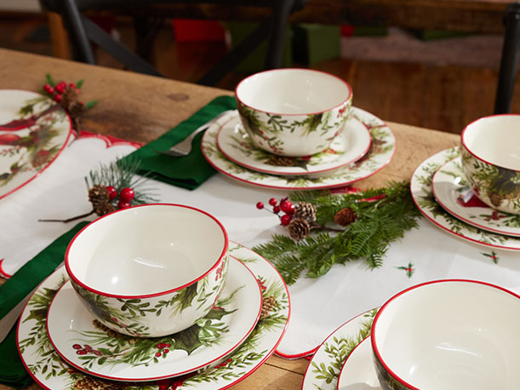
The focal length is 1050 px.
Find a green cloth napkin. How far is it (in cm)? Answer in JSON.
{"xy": [180, 164], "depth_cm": 136.5}
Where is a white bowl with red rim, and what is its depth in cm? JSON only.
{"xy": [461, 356], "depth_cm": 104.4}
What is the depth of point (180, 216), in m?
1.14
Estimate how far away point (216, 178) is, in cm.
136.4
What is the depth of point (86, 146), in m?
1.43
